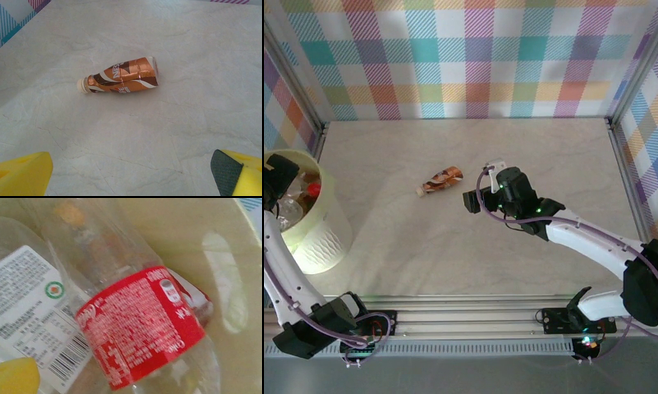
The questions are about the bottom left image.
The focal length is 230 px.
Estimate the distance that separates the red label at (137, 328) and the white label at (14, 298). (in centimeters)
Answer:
8.3 centimetres
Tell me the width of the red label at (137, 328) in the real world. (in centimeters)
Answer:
5.7 centimetres
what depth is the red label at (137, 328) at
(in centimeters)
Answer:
11.1 centimetres
